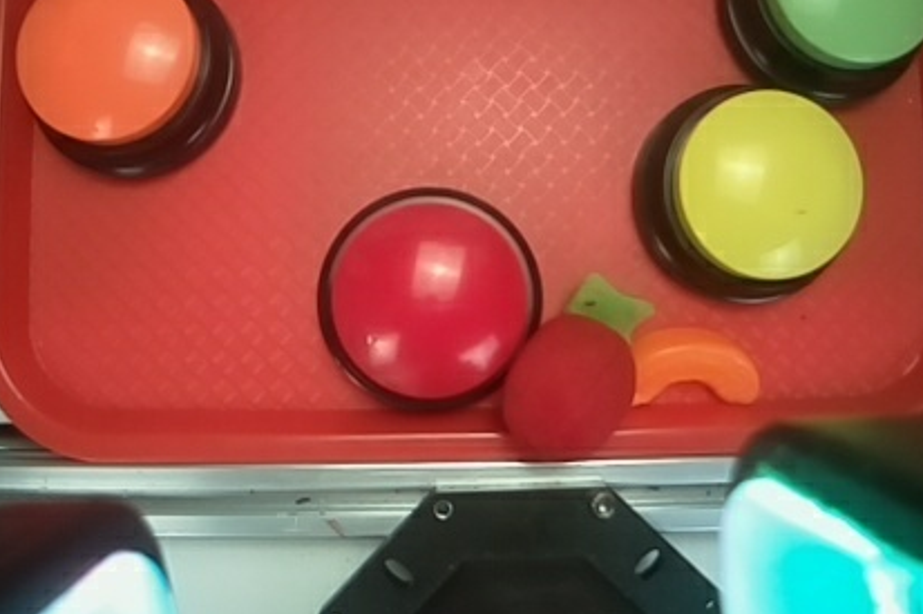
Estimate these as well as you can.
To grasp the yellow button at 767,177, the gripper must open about 71 mm.
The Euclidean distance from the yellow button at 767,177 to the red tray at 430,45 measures 145 mm.
